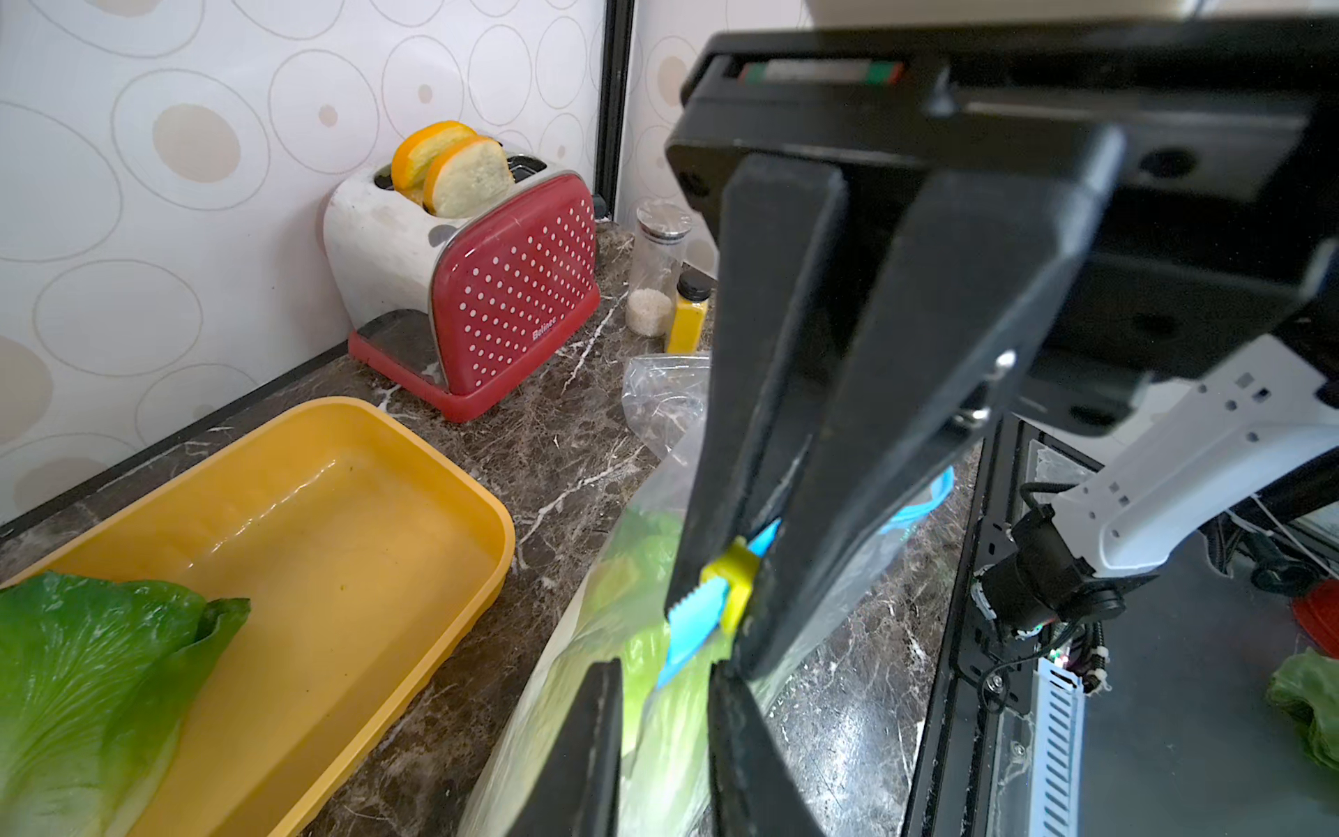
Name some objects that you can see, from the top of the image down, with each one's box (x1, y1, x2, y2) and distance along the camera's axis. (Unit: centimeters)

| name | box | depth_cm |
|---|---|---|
| bread slice | [391, 121, 477, 202] | 42.3 |
| bread slice | [423, 136, 515, 218] | 44.3 |
| red toaster | [322, 153, 600, 422] | 42.9 |
| glass salt shaker | [626, 199, 693, 337] | 55.5 |
| yellow bottle | [665, 267, 713, 354] | 57.0 |
| yellow tray | [11, 398, 515, 837] | 41.5 |

